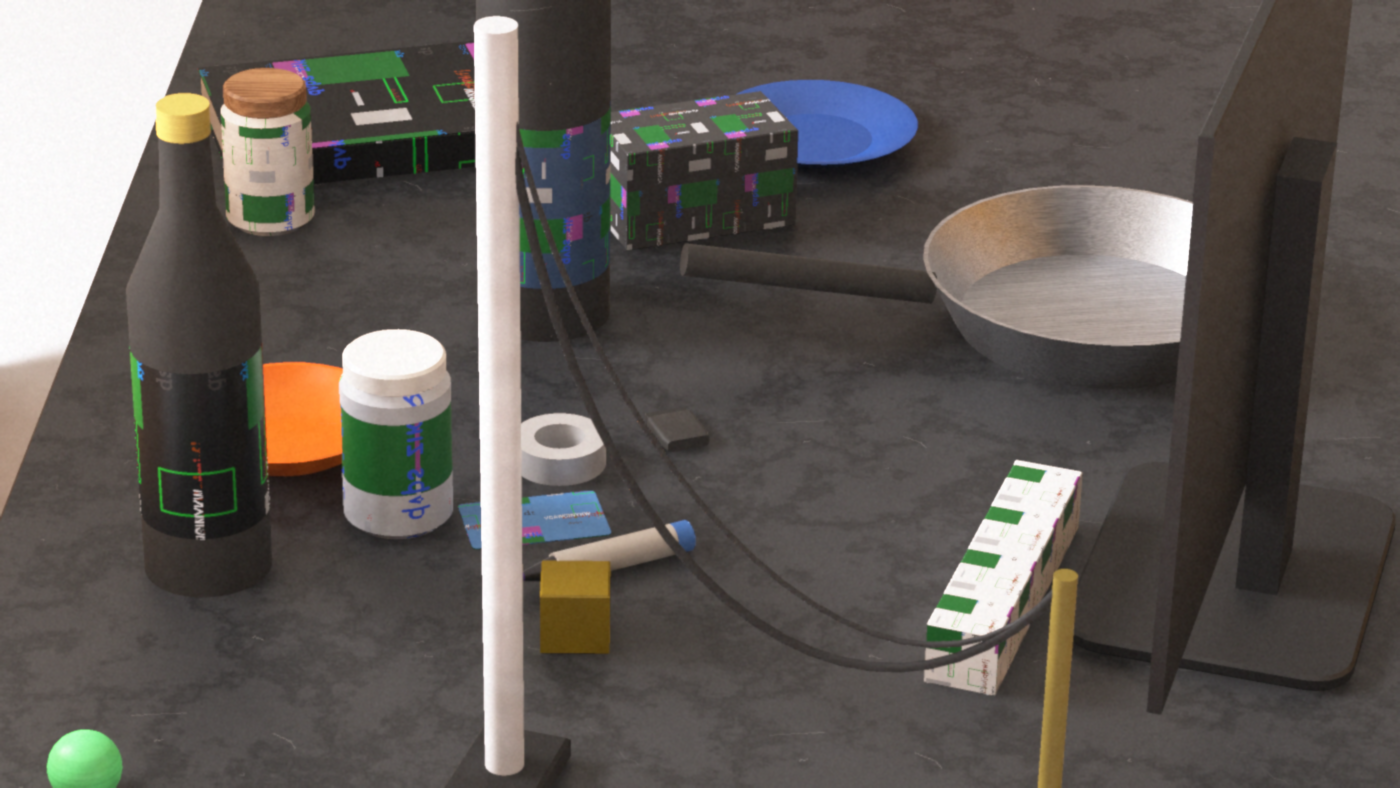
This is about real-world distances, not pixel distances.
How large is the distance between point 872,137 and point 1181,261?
0.30 metres

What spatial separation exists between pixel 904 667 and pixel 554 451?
0.46 meters

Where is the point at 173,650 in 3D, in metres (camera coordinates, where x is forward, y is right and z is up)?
(2.094, -0.303, -0.148)

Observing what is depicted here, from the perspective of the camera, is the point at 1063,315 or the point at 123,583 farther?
the point at 1063,315

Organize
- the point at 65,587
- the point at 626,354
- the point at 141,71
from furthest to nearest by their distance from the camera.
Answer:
the point at 141,71
the point at 626,354
the point at 65,587

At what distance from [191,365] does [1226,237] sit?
23.62 inches

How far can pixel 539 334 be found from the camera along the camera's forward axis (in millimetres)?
2430

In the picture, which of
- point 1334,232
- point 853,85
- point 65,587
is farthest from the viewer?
point 853,85

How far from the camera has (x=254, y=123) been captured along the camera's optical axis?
2.52 m

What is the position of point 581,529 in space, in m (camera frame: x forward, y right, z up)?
(2.218, -0.072, -0.083)

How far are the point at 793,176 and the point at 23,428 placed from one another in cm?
125.8

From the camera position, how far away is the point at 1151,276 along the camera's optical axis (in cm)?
252.4

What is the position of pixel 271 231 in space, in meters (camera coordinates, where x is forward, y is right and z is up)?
(2.558, -0.301, 0.114)

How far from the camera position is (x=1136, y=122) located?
2.76 meters

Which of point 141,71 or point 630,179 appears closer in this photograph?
point 630,179

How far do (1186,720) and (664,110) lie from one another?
725 millimetres

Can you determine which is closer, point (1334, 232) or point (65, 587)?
point (65, 587)

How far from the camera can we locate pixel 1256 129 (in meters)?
1.91

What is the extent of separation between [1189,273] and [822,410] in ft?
1.93

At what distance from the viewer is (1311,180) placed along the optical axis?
2019mm

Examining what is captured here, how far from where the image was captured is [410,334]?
2195mm

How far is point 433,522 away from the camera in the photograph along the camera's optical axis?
220.4 cm

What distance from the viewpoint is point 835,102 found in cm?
275.9
